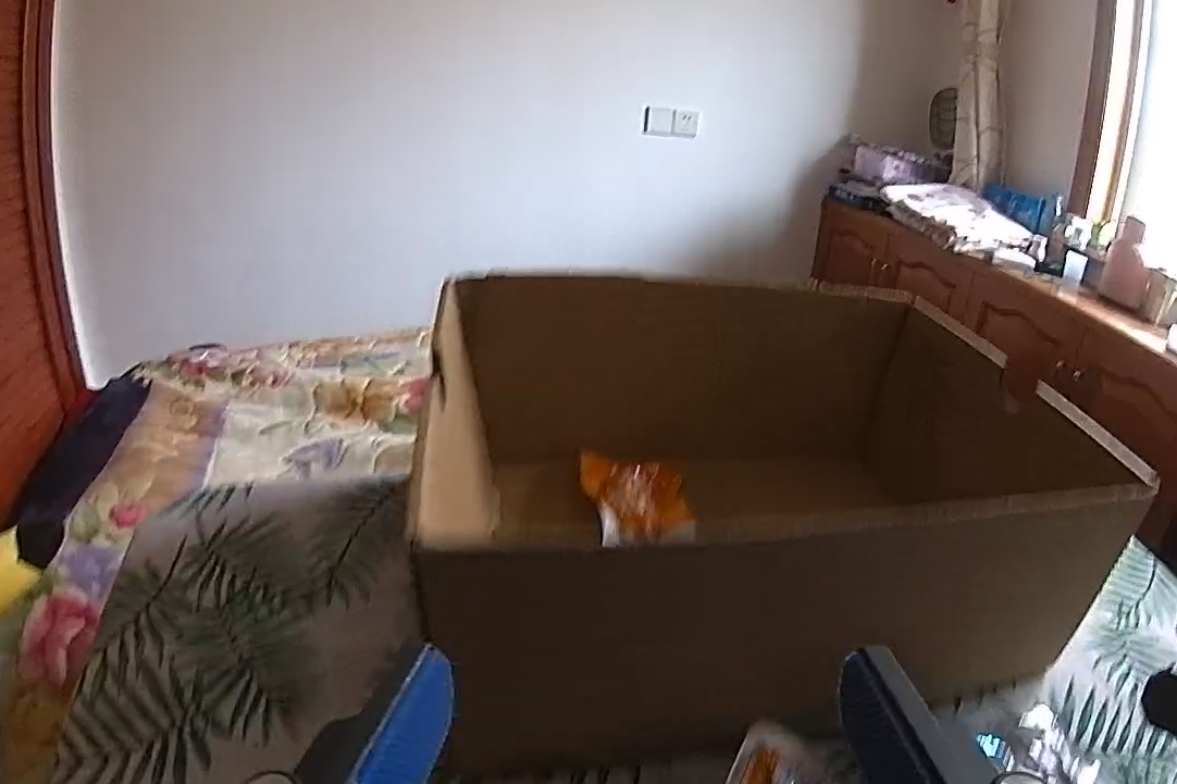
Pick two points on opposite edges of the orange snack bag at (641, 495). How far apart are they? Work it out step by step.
Real size ~ 5.8 cm
Edges: (586, 498), (684, 494)
Size in the image = sqrt((684 - 586)**2 + (498 - 494)**2) = 98 px
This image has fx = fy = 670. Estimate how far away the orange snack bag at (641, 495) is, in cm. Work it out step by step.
Distance = focal length * real size / size in the image = 670 * 5.8 / 98 = 39.7 cm
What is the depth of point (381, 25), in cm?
140.3
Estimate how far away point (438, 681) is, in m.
0.108
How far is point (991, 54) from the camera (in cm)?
154.8
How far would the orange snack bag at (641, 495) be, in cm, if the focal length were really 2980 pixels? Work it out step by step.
Distance = focal length * real size / size in the image = 2980 * 5.8 / 98 = 176.4 cm
